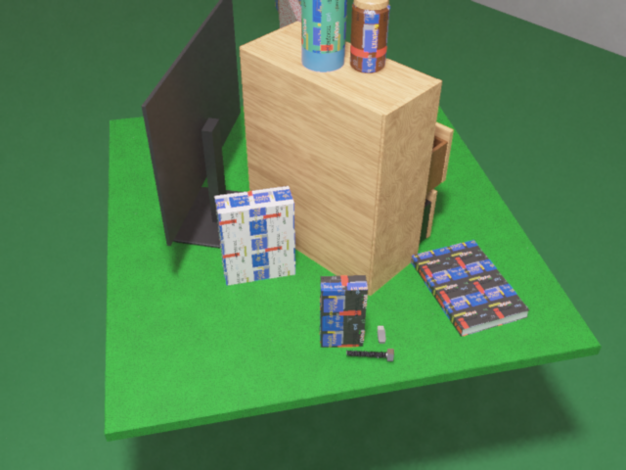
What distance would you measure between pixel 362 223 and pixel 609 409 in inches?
45.21

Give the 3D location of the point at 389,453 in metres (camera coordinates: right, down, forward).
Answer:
(0.218, 0.621, 1.951)

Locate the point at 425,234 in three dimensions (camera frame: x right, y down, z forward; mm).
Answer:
(275, -1, 1670)

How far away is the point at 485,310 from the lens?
4.876 ft

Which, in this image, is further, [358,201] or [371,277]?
[371,277]

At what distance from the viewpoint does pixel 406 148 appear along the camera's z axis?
1355 mm

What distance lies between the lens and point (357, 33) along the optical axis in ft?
4.29

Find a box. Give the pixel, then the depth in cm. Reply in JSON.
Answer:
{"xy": [256, 234], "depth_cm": 149.3}

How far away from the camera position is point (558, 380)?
2.15 meters

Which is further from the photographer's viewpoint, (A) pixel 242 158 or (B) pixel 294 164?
(A) pixel 242 158

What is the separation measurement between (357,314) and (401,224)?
24.4 cm

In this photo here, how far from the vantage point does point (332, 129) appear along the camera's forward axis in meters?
1.36

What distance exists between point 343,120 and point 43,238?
1.72m

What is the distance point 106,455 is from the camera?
6.375 feet

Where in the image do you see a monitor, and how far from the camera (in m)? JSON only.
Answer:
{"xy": [195, 129], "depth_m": 1.510}

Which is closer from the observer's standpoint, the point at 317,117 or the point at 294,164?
the point at 317,117

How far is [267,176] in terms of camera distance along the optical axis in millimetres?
1600

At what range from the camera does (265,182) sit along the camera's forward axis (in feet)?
5.31

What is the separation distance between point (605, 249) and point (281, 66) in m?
1.74
